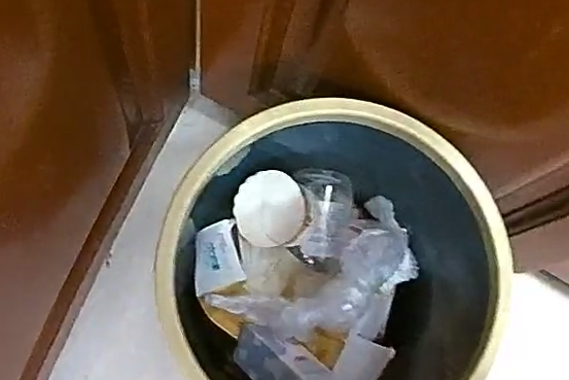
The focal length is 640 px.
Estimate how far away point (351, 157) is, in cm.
49.5
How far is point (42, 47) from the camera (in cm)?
25.5
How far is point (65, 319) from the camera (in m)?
0.55
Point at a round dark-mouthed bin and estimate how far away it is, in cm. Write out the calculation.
Location: (446, 327)
Edge pixels: (158, 256), (506, 299)
Span in pixels = √((506 − 158)² + (299 − 256)²) = 351 px
Real span ≈ 24.5 cm
Depth = focal length × real span ÷ span in pixels = 640 × 24.5 ÷ 351 = 44.7 cm
